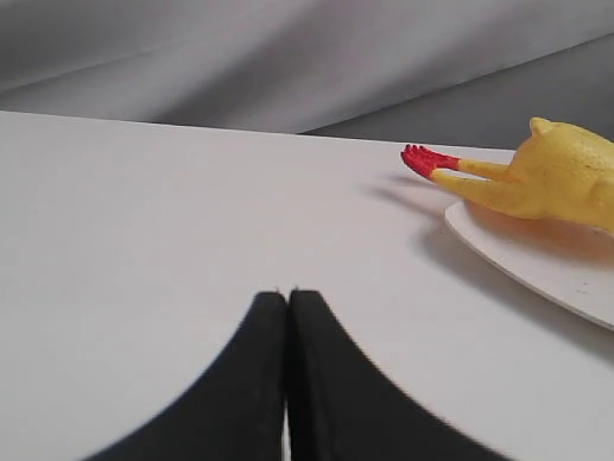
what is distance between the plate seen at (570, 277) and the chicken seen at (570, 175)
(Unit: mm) ~75 millimeters.
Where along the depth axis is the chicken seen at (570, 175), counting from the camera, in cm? ~44.1 centimeters.
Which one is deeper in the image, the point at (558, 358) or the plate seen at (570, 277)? The plate seen at (570, 277).
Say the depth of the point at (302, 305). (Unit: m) ~0.109 meters.
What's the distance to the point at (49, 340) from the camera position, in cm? ~33.9 centimeters.
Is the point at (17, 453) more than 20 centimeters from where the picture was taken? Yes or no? Yes.
